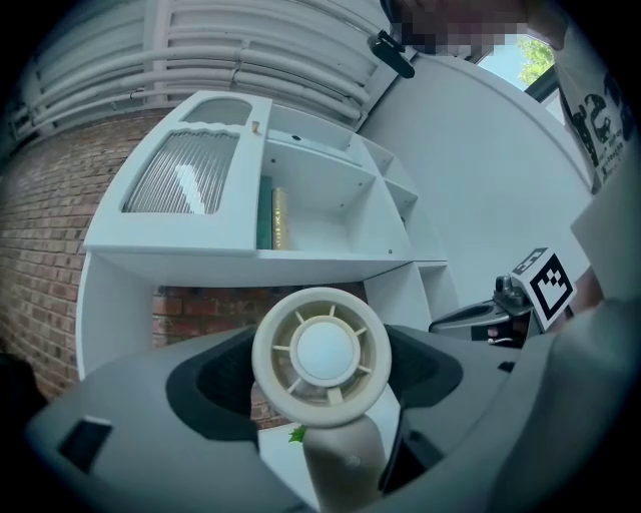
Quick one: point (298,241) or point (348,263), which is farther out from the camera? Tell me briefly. Of point (348,263) and point (298,241), the camera is farther from point (298,241).
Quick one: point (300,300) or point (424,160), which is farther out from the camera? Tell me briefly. Of point (424,160) and point (300,300), the camera is farther from point (424,160).
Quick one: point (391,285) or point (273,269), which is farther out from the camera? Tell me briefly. Of point (273,269) and point (391,285), the camera is farther from point (391,285).
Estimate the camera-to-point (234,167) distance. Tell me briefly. Looking through the camera, point (234,167) is about 242 millimeters away.
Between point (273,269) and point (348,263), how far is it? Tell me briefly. The distance of point (348,263) from point (273,269) is about 156 millimeters.
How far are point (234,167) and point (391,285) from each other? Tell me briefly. The distance from point (234,167) to point (391,285) is 529 millimeters.
